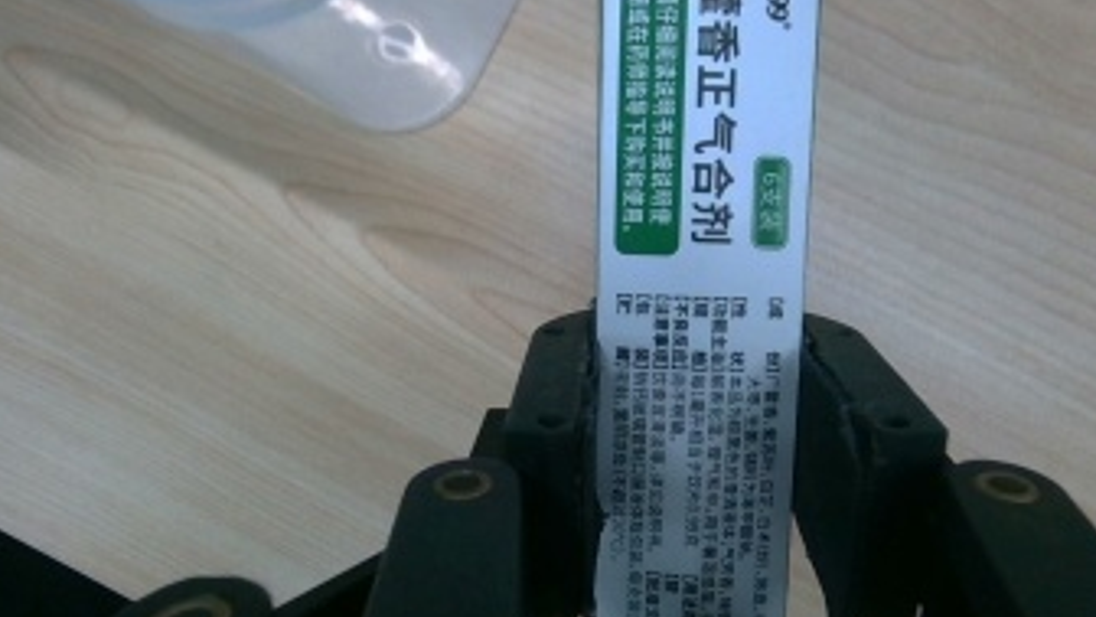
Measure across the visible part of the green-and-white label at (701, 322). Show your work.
Real span ≈ 2.7 cm
Endpoints: (600, 320), (802, 325)
Apparent span = √((802 - 600)² + (325 - 320)²) = 202 px
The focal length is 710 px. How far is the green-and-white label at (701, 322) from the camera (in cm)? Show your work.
Depth = focal length × real span / apparent span = 710 × 2.7 / 202 = 9.5 cm
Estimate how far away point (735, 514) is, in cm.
9.8
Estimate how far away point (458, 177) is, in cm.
21.6
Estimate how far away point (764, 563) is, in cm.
9.9
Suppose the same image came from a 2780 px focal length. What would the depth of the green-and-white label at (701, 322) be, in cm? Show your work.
Depth = focal length × real span / apparent span = 2780 × 2.7 / 202 = 37.2 cm
